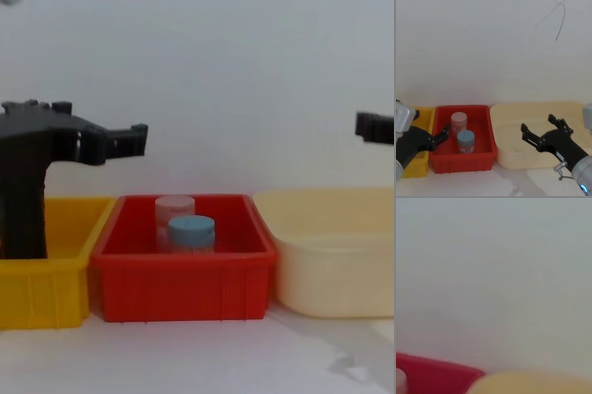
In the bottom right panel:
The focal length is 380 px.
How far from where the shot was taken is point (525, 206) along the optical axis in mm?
414

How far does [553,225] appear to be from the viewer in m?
0.410

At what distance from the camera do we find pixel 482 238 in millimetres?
440

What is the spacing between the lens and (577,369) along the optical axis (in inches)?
17.59

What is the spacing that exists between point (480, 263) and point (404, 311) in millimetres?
131

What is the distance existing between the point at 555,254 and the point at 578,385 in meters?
0.152

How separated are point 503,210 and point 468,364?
0.657 ft

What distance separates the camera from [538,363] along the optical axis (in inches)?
18.20

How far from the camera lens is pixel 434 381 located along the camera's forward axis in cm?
49.3

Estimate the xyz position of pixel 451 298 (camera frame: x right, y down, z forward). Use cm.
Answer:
(-5.5, 0.4, 47.6)

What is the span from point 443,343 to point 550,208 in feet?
0.713

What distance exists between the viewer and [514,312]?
1.490 ft

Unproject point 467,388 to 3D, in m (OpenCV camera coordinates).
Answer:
(-0.034, 0.118, 0.466)

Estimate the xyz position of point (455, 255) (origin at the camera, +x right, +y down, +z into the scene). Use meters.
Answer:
(-0.046, -0.047, 0.457)

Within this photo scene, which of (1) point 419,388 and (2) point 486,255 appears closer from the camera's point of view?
(2) point 486,255

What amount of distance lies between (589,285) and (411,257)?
218 mm

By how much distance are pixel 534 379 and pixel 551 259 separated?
144mm

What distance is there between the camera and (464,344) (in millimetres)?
488

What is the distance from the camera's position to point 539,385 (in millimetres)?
453

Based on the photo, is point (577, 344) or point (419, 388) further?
point (419, 388)
